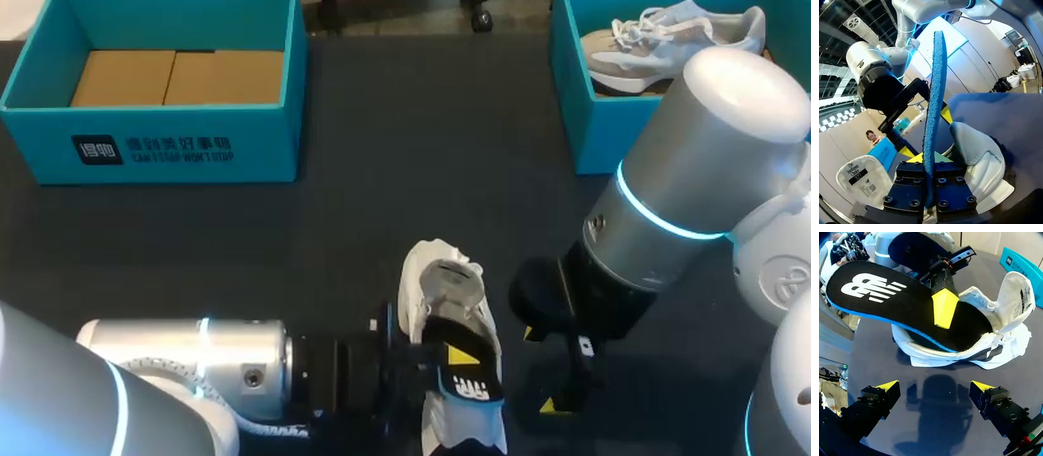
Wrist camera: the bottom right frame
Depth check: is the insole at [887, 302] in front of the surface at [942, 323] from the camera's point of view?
yes
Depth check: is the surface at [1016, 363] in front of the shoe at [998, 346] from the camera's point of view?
no
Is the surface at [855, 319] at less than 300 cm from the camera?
yes
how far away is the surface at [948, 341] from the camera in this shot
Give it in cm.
10.6 cm
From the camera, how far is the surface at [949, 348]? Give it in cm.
10.7 cm
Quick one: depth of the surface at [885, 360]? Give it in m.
0.215 m
